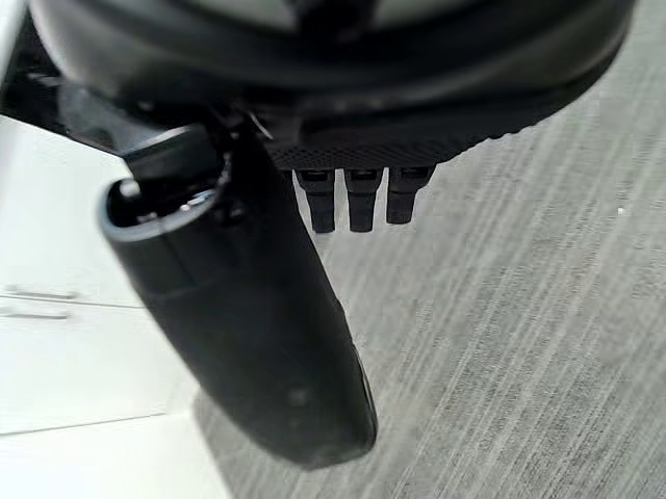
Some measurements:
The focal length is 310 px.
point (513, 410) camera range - 56.8cm.
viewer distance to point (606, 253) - 52.5cm.
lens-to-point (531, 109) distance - 6.1cm.
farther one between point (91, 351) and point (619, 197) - Point (91, 351).
